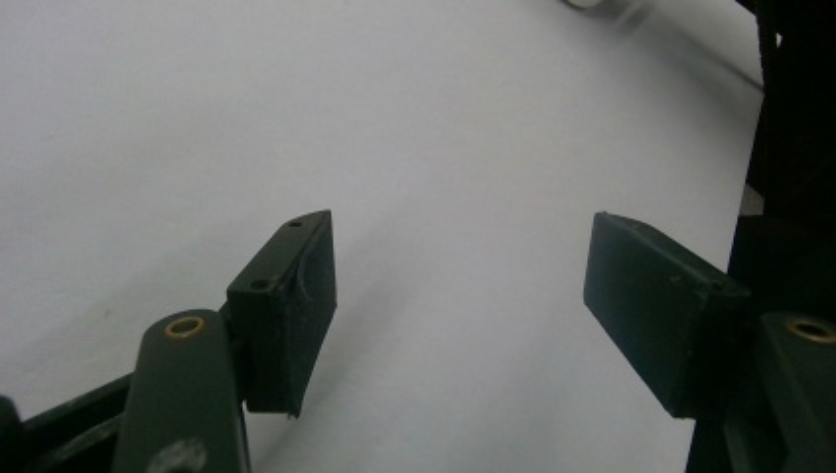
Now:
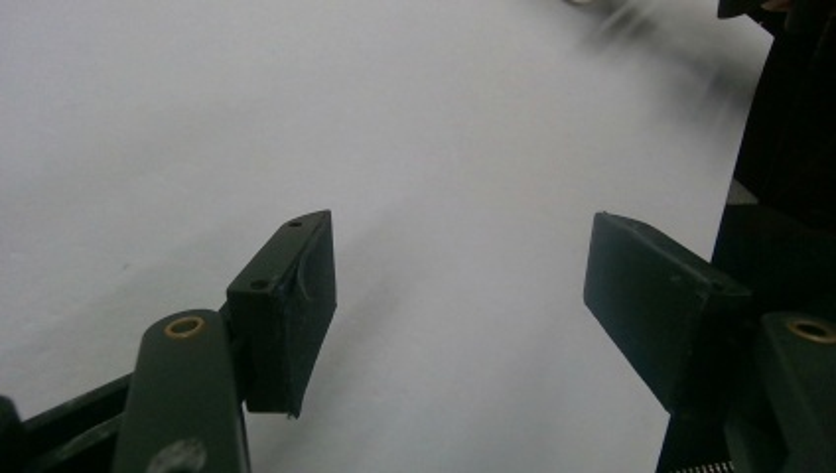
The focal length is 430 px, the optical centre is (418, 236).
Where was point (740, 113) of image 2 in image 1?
[748, 115]
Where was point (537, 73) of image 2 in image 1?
[540, 79]
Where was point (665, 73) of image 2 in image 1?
[670, 76]
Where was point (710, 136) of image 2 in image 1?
[718, 140]
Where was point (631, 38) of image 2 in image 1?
[636, 41]
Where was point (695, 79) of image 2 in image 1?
[701, 81]
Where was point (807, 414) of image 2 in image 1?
on the gripper
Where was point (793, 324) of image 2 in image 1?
on the gripper
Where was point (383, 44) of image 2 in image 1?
[383, 53]
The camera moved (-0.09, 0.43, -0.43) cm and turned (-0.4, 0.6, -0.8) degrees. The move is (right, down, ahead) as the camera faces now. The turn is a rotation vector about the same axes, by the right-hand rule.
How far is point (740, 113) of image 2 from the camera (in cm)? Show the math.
Match in image 1: (748, 115)
Lens distortion: small
Without the rotation = (748, 115) rotated by (0.4, -0.6, 0.8) degrees = (743, 117)
Shift in y = 117 - 113 = 4 px, too small to triangulate
Estimated depth ≈ 34.1 cm
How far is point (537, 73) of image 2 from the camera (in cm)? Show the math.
Match in image 1: (540, 79)
Lens distortion: small
Without the rotation = (540, 79) rotated by (0.4, -0.6, 0.8) degrees = (538, 78)
Shift in y = 78 - 73 = 5 px, too small to triangulate
Estimated depth ≈ 26.6 cm
